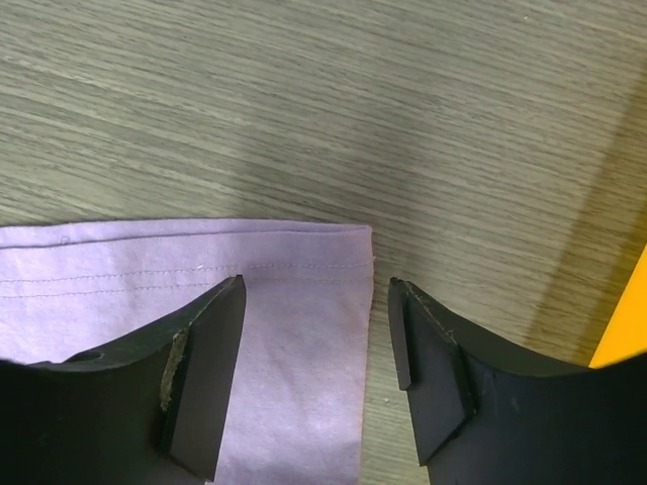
Q: Please tell me the depth of the point at column 512, row 54 as seen from the camera. Tell me briefly.
A: Roughly 145 mm from the viewpoint.
Q: How far from the camera would you say the sleeve hem near column 152, row 268 is? Tell me briefly.
A: Close to 157 mm.
Q: Work out how far the point at column 300, row 452 is from the camera's viewpoint. Tell me briefly.
A: It's 170 mm away.
Q: Which one is deeper in the image, the point at column 479, row 425 or the point at column 299, row 432? Tell me briefly.
A: I think the point at column 299, row 432.
